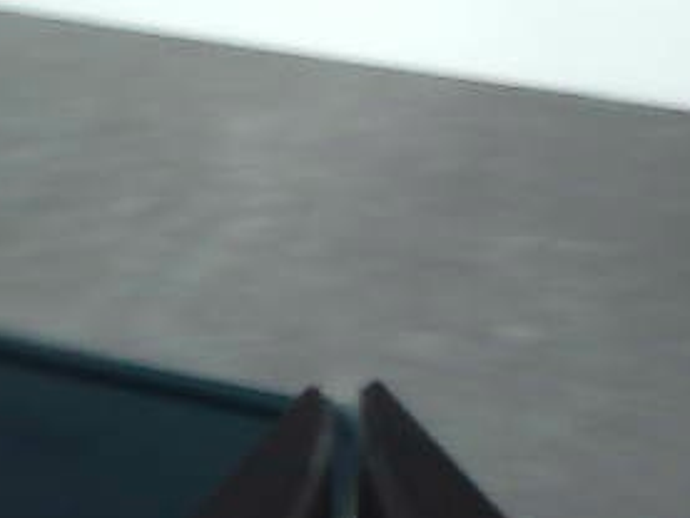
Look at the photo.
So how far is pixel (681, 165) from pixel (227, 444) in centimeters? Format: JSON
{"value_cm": 33.6}

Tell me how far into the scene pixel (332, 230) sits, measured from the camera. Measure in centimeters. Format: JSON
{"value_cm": 57.4}

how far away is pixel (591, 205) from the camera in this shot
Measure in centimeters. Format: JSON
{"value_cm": 60.4}

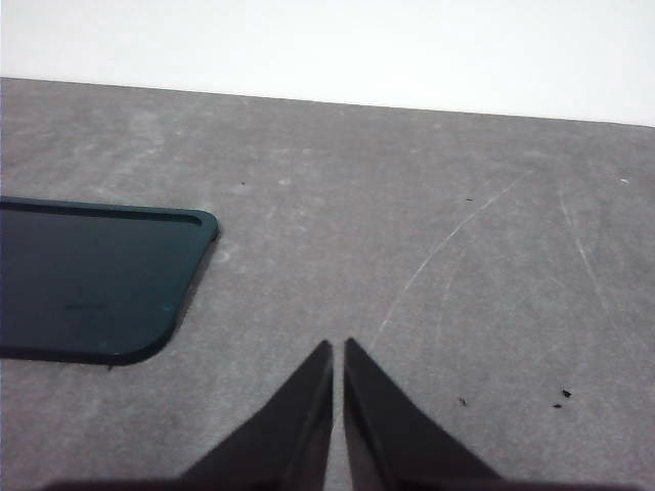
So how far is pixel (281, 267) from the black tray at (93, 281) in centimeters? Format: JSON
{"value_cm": 12.5}

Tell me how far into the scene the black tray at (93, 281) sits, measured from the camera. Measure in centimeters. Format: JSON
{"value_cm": 30.8}

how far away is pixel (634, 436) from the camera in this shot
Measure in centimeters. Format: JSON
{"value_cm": 23.8}

